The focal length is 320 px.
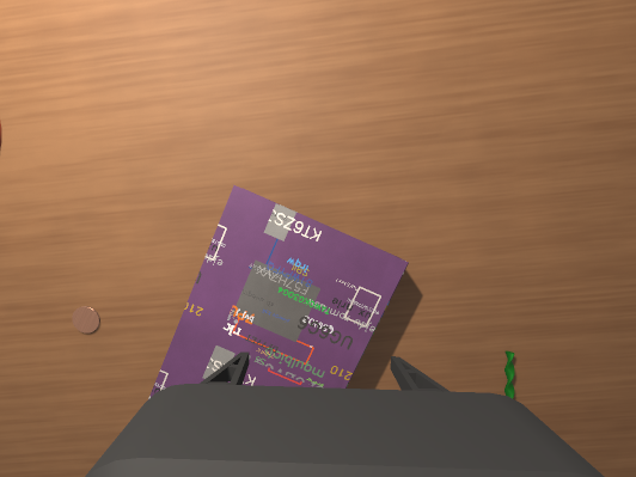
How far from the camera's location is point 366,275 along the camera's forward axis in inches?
9.69

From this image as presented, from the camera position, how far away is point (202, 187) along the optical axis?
268 millimetres

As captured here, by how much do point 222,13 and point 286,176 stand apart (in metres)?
0.135

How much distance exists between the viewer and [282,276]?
244mm

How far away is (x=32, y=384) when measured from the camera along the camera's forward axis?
27.7cm

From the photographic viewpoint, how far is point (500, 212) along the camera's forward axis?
278 mm

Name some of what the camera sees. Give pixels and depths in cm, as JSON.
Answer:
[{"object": "coin", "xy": [86, 319], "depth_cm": 27.2}, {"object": "book", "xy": [281, 300], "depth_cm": 24.6}]

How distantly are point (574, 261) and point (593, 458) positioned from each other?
18.7 centimetres

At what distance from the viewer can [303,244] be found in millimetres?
243

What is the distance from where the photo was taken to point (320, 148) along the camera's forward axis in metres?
0.269

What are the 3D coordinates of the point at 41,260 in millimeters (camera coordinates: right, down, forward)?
(-247, 19, 268)

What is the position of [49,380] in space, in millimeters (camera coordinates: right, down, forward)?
(-253, 134, 277)

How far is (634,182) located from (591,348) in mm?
143

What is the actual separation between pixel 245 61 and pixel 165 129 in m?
0.086

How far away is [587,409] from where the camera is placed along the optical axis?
0.968 feet

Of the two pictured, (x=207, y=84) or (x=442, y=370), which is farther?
(x=442, y=370)
